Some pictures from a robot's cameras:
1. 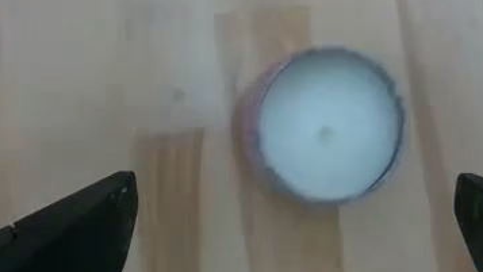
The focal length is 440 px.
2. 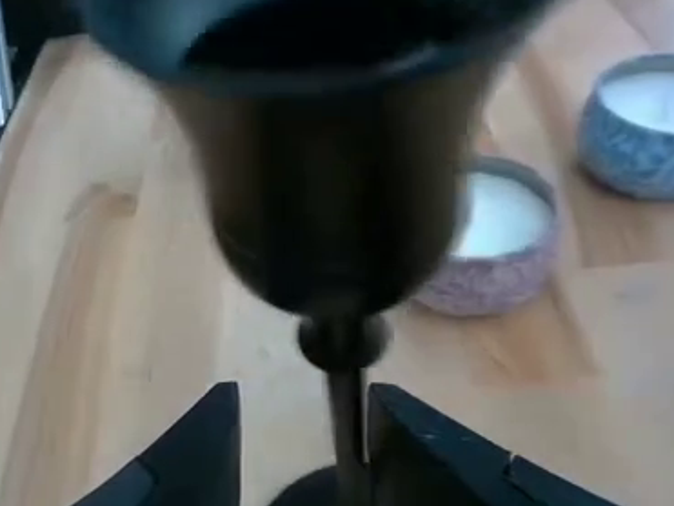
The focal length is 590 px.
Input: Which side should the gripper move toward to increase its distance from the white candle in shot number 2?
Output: left
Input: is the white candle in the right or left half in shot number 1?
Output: right
